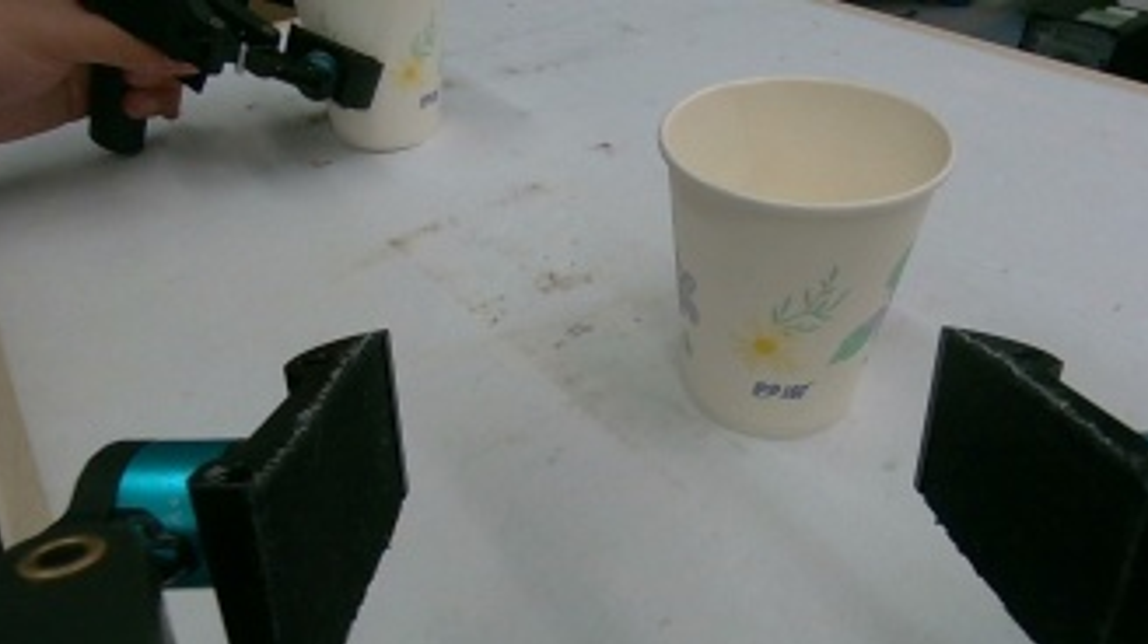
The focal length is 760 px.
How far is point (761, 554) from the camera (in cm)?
19.3
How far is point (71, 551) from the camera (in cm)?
6.9
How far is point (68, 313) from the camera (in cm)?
28.2
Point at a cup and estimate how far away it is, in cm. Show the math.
Location: (810, 159)
Opposite edges: (808, 78), (808, 432)
Apparent size = 432 - 78 = 354 px
Real size ≈ 9.9 cm
Distance from the camera = focal length * real size / apparent size = 760 * 9.9 / 354 = 21.3 cm
